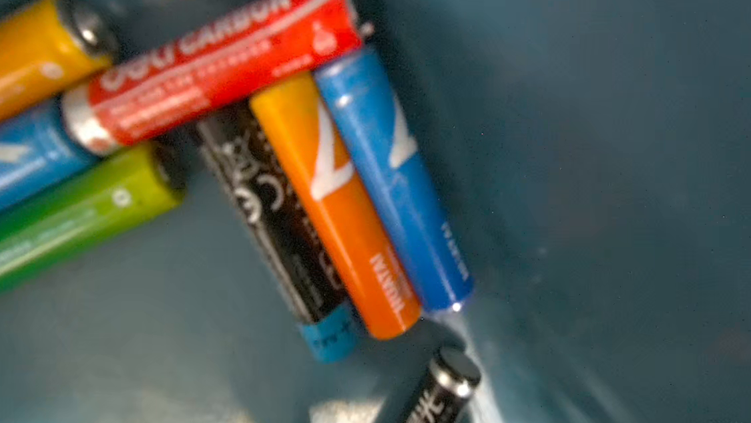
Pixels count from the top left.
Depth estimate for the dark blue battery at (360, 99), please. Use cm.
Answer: About 6.6 centimeters
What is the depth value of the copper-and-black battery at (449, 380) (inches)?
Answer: About 3.5 inches
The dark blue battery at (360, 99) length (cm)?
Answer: About 4.2 centimeters
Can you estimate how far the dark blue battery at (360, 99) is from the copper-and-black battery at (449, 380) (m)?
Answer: About 0.054 meters
